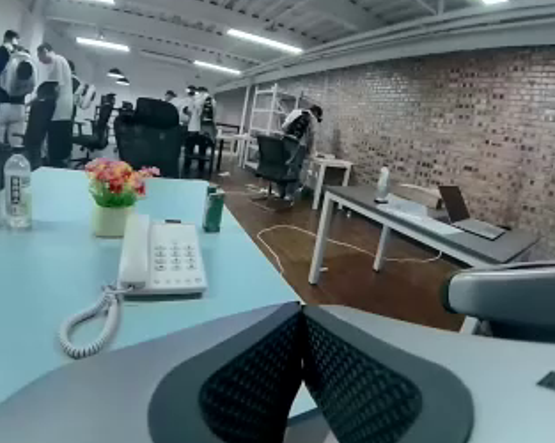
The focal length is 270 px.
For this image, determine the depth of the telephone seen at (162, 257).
53.2 cm.

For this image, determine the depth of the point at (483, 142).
222.6 cm.

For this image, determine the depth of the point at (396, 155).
322.5 cm.

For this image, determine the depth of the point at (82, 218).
68.4 cm.

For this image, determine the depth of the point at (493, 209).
222.0 cm.

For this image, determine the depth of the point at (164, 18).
401.3 cm.

